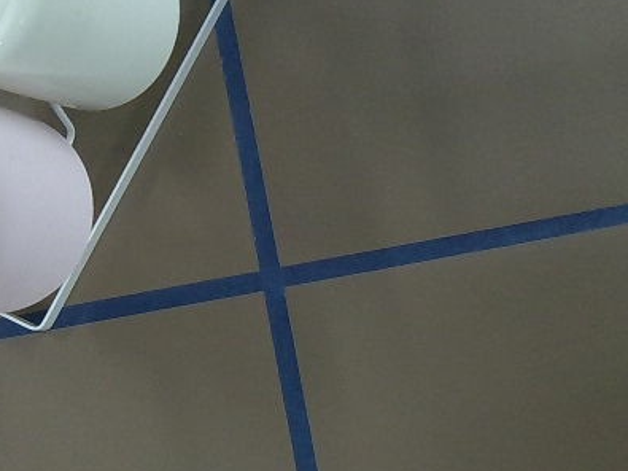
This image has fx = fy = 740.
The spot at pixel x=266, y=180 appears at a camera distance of 0.37 m.
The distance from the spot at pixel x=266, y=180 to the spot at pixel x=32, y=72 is 0.15 m.
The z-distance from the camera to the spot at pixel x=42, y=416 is 0.34 m.
